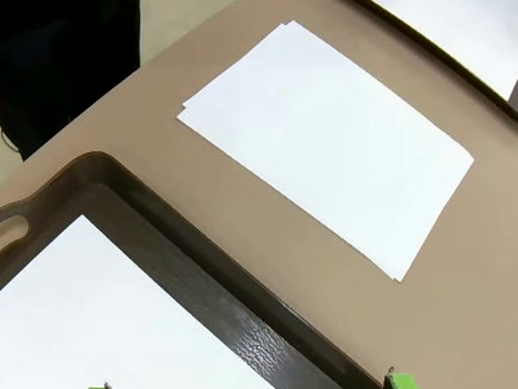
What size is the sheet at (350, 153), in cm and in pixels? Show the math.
Actual size ≈ 29.9 cm
Edge pixels: (232, 65), (437, 218)
Size in the image = sqrt((437 - 232)^2 + (218 - 65)^2) = 256 px
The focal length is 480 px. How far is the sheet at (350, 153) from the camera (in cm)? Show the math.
Depth = focal length * actual size / size in the image = 480 * 29.9 / 256 = 56.1 cm
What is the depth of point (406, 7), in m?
0.63
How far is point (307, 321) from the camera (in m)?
0.45
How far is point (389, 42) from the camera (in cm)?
60.4
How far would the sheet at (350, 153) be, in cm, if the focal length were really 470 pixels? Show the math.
Depth = focal length * actual size / size in the image = 470 * 29.9 / 256 = 54.9 cm
